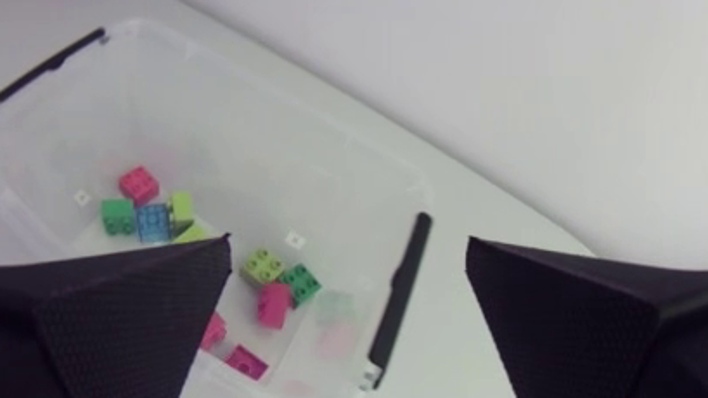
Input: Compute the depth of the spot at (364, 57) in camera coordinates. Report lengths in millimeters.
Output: 535 mm
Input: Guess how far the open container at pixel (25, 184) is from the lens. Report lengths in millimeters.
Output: 221 mm
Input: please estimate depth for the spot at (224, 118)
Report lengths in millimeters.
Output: 296 mm
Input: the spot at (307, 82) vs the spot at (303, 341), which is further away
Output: the spot at (307, 82)
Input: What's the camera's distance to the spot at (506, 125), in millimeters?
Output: 521 mm
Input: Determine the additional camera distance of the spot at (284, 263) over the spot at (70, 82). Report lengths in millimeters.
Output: 155 mm
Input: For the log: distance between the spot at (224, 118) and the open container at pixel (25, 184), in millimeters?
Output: 174 mm
